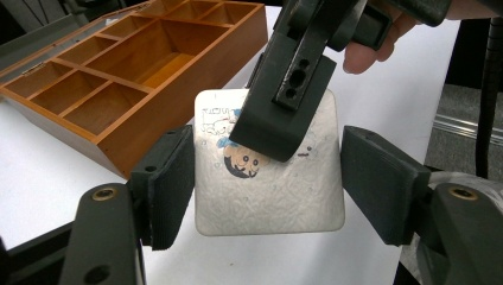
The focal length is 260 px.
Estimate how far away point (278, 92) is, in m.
0.088
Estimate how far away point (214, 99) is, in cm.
9.8
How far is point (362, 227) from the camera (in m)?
0.173
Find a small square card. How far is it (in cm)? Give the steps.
Position in the image: (262, 196)
Endpoints: (195, 163), (338, 159)
Apparent size = √((338 - 195)² + (163 - 159)²) = 143 px
Actual size ≈ 5.2 cm
Depth = focal length × actual size / apparent size = 260 × 5.2 / 143 = 9.5 cm
